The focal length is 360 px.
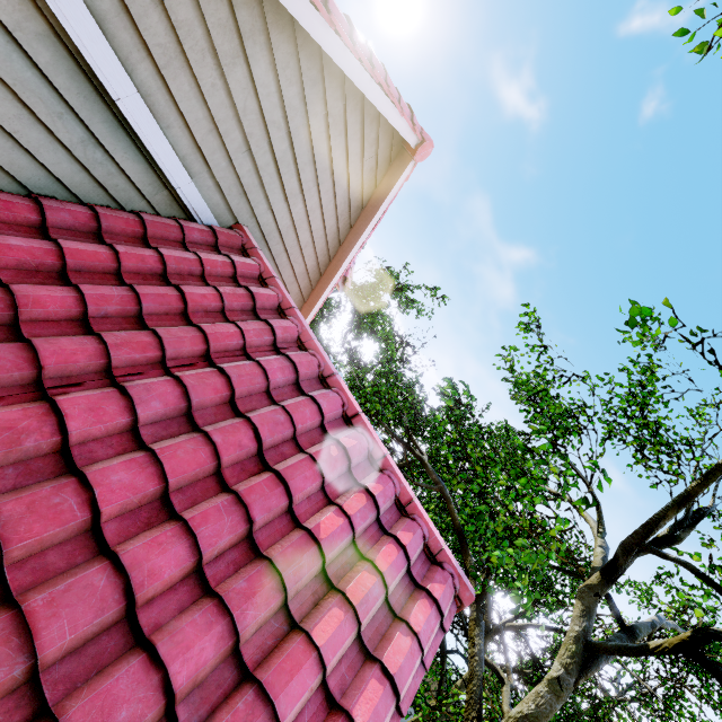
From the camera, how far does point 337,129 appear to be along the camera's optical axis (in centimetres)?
450

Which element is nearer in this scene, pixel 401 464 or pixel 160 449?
pixel 160 449

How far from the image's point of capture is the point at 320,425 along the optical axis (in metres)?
3.90

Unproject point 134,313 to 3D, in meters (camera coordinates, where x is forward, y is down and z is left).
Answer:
(3.21, -0.43, 2.01)

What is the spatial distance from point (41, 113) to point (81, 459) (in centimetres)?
269

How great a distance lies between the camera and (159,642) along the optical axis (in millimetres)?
2059

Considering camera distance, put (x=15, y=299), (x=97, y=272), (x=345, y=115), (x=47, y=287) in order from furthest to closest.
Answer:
(x=345, y=115)
(x=97, y=272)
(x=47, y=287)
(x=15, y=299)

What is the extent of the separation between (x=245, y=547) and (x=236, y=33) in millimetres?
4212

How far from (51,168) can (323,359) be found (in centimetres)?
307

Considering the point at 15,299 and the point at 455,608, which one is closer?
the point at 15,299

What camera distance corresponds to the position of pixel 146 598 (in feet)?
7.07

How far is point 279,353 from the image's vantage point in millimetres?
4129

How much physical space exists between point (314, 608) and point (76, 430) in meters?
2.12

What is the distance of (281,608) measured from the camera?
8.63 feet

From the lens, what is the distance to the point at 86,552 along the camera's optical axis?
2148 millimetres

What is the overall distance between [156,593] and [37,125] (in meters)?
3.61

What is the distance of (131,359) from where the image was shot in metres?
2.92

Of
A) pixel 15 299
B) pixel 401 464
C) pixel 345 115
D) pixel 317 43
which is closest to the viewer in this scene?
pixel 15 299

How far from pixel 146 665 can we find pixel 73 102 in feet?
13.0

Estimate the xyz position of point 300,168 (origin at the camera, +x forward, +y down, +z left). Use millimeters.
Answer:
(4699, -2504, 786)

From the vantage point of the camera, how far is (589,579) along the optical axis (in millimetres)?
6383

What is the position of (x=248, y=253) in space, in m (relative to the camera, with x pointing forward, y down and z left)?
(4.77, -1.42, 1.48)

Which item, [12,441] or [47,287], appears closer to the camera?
[12,441]
